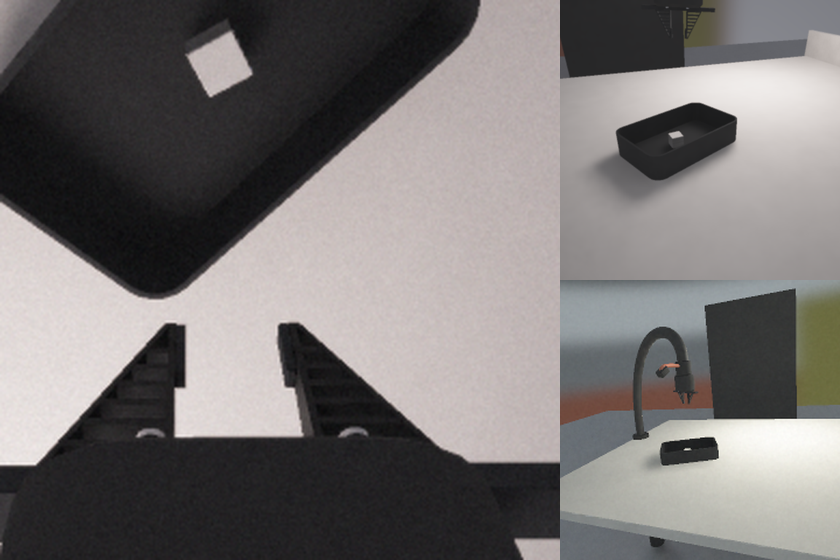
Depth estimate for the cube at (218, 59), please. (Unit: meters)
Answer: 0.310
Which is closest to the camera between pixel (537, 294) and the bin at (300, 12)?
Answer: bin at (300, 12)
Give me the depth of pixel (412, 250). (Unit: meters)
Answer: 0.435
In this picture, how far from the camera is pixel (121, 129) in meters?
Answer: 0.348
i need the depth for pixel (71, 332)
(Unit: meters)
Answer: 0.429
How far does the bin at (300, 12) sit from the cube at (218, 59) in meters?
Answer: 0.054
